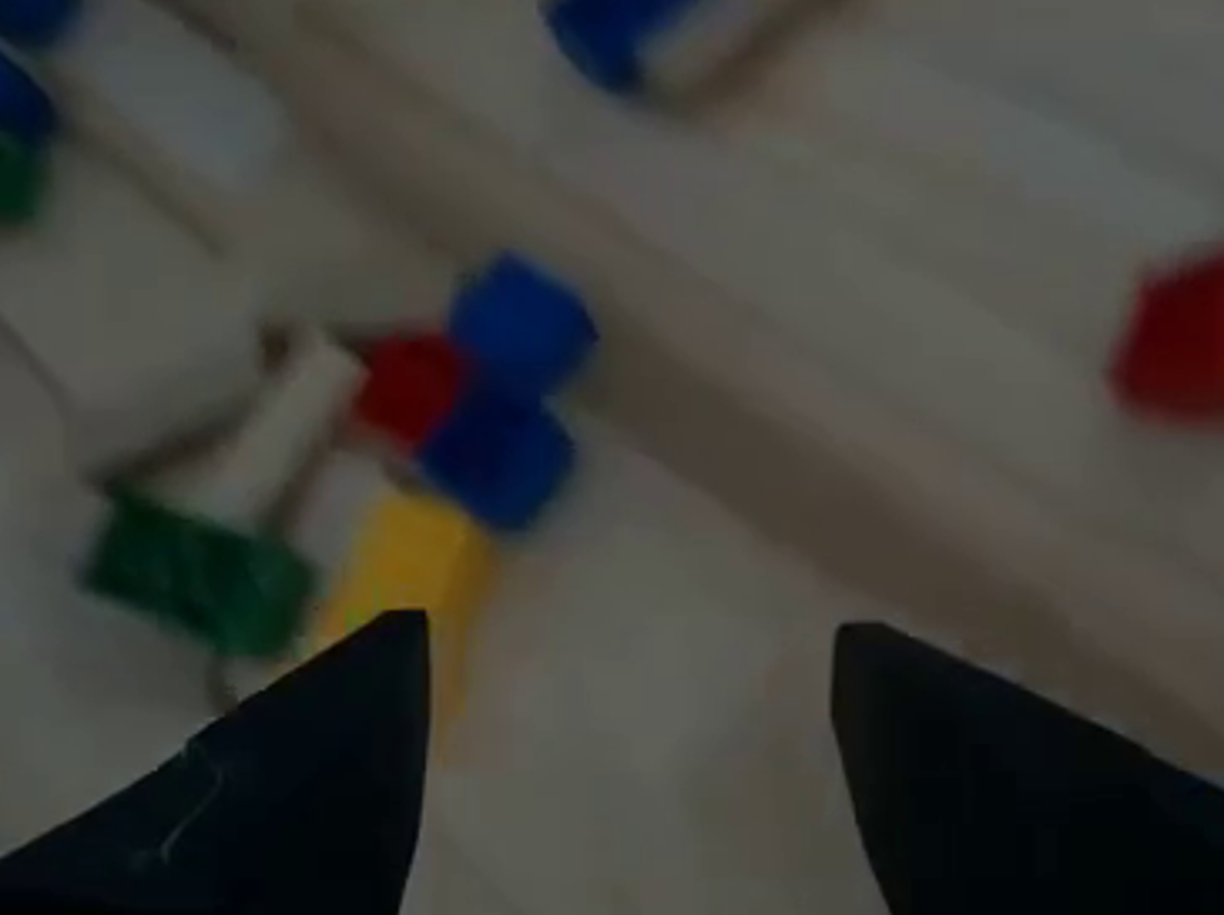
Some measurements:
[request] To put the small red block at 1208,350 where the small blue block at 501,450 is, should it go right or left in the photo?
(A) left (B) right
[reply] (A)
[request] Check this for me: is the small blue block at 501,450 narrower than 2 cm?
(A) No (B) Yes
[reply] (A)
